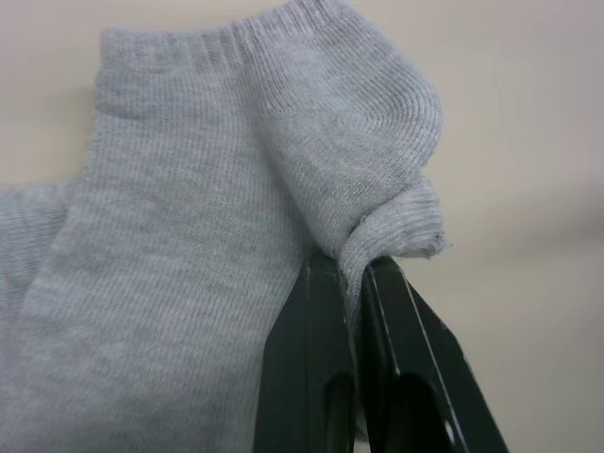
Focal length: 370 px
how far point 398,317 from point 29,338
(in metres) Just the number.
Answer: 0.074
Tell me the distance between the camera and point 167,228. (in metres) Just the number.
Answer: 0.087
In terms of distance to the camera, which is greater: point 331,18 or point 398,317?
Answer: point 331,18
Taking depth into account, what's the distance between point 331,18 and point 204,69? (in metres) Just the number.
Answer: 0.038
Which is more close to camera, point 29,338 or point 204,69?
Answer: point 29,338
Compute the depth of point 94,321 in camera coordinates. (in metres) Just the number.
Answer: 0.078
Distance of point 103,188 from the lens? (in metres) Just the number.
Answer: 0.084
Distance, point 94,321 to point 103,188? (in metres) Just the number.
Answer: 0.029
